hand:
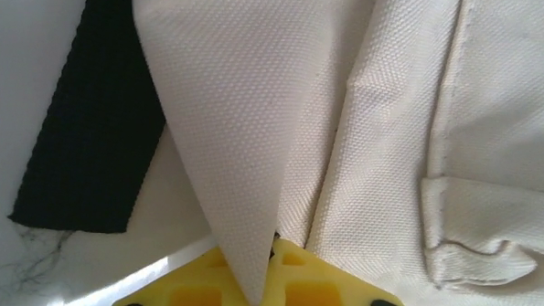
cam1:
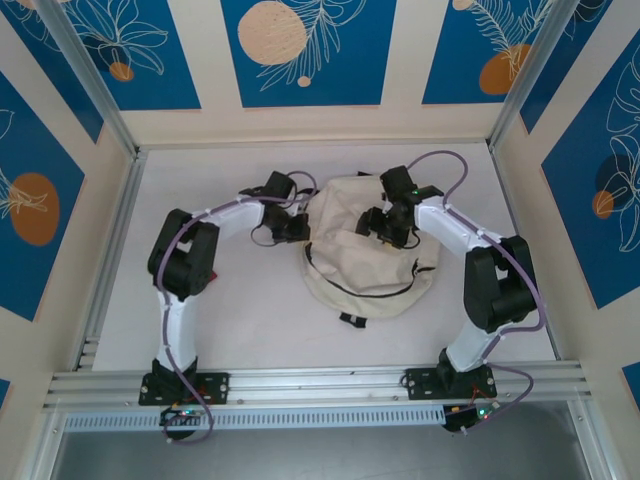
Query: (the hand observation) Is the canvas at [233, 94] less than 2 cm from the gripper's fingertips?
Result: no
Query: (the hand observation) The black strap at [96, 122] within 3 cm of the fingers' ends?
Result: no
